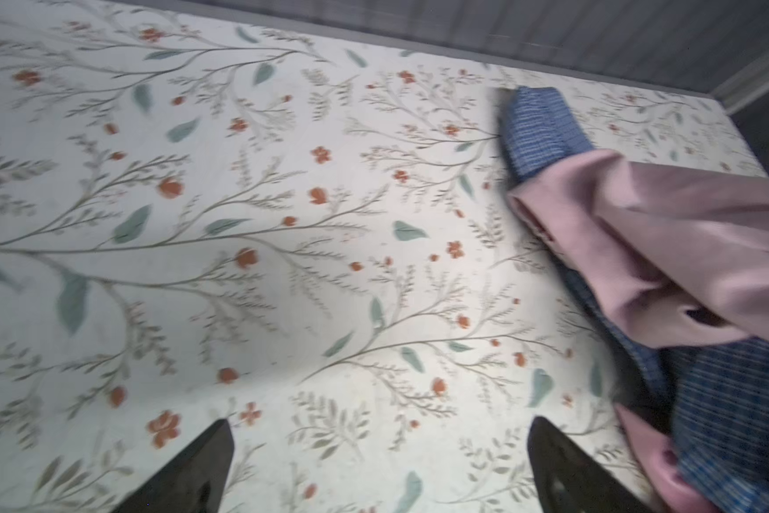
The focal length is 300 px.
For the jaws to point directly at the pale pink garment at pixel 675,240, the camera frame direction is up.
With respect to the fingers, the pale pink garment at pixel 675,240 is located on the right.
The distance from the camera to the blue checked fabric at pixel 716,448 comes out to 187 millimeters.
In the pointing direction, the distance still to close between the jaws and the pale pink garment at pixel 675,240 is 118 millimeters.
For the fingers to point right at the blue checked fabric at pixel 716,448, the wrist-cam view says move down.
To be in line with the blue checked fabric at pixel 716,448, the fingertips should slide 215 millimeters to the right.
